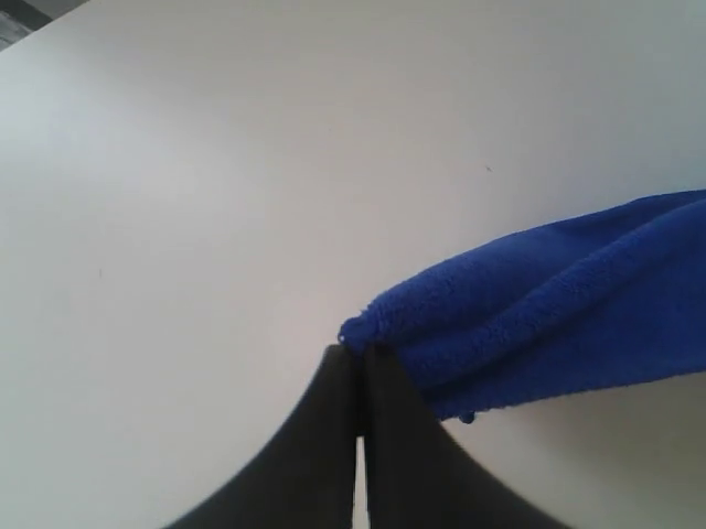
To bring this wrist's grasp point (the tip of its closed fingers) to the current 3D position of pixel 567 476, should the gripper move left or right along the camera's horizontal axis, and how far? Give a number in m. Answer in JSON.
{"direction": "right", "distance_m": 0.146}

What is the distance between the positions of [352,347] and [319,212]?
0.36m

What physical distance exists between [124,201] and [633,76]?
18.21 inches

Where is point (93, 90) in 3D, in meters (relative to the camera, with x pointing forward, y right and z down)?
(0.580, -0.273, -0.158)

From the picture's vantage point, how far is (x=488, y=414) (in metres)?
0.40

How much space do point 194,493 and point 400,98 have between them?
37.4cm

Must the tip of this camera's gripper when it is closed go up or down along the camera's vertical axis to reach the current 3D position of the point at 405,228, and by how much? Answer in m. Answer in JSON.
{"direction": "up", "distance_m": 0.041}

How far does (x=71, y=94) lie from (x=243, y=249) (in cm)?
28.1

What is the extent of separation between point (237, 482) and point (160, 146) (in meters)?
0.52

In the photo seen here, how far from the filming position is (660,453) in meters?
0.36

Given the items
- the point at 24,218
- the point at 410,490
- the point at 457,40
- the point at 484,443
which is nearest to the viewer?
the point at 410,490

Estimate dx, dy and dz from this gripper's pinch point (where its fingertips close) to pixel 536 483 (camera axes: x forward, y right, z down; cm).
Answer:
(25.8, 12.6, 13.6)

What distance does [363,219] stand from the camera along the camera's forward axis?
45.9 cm

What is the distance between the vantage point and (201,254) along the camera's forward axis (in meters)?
0.50

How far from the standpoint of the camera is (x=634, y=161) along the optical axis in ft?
1.32

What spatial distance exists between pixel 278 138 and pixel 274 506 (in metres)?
0.46

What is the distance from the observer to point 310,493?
0.07m

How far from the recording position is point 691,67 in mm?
405

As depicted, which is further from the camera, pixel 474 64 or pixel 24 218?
pixel 24 218

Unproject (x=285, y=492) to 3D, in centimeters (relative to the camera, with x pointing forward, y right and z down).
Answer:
(6.6, -0.8, 3.0)

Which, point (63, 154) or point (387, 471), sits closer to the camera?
point (387, 471)

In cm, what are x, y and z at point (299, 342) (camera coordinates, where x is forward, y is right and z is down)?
(45.3, -4.3, 8.5)

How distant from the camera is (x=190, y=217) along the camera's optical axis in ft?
1.68

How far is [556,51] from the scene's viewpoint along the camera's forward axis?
43.9cm

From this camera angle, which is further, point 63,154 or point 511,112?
point 63,154

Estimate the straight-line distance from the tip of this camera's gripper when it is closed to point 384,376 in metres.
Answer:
0.02

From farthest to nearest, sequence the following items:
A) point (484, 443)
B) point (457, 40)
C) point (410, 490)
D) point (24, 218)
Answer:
1. point (24, 218)
2. point (457, 40)
3. point (484, 443)
4. point (410, 490)
